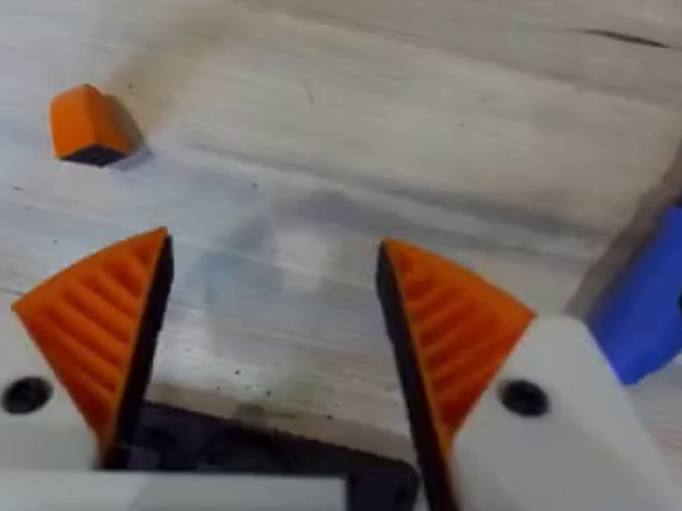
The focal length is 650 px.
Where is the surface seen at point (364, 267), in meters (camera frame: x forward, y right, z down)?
(0.395, 0.013, 0.007)

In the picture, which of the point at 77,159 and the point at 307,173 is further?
the point at 307,173

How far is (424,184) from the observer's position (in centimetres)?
39.5

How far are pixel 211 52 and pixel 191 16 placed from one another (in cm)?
2.4

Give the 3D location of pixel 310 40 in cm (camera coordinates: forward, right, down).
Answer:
(38.0, -1.8, -12.7)

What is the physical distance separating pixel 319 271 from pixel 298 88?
0.109m

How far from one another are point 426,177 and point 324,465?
18.1 cm

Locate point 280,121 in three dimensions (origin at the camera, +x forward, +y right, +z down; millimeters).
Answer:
(382, -36, -79)

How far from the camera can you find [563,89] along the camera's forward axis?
1.317ft

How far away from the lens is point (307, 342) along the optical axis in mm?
393

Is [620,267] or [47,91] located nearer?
[47,91]

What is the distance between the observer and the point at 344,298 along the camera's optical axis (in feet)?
1.294

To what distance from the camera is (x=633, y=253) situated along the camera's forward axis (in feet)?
1.358

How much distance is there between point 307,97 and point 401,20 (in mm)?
71

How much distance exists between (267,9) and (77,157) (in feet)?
0.472

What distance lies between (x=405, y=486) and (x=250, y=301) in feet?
0.468

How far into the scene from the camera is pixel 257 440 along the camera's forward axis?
0.384 meters

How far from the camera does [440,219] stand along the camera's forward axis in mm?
398

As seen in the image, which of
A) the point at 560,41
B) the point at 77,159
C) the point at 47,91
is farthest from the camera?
the point at 560,41

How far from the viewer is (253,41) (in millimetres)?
376

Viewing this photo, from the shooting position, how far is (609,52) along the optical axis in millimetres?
403

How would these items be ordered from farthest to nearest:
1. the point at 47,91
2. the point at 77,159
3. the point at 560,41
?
the point at 560,41, the point at 47,91, the point at 77,159

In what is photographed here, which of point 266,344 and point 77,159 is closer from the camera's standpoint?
point 77,159
